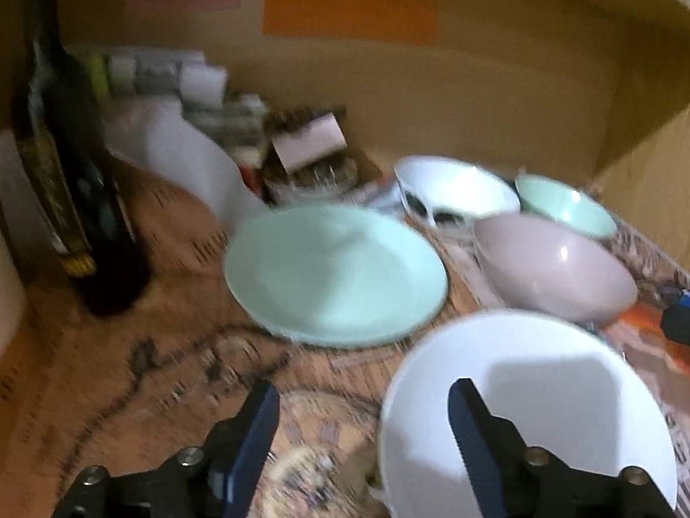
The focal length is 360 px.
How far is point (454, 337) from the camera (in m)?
0.206
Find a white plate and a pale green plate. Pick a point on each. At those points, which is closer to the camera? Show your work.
White plate: pixel (541, 374), depth ≈ 21.2 cm
Pale green plate: pixel (343, 276), depth ≈ 30.1 cm
Comparison: 21.2 < 30.1
Closer to the camera: white plate
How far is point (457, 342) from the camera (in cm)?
20.6
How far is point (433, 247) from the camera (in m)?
0.356
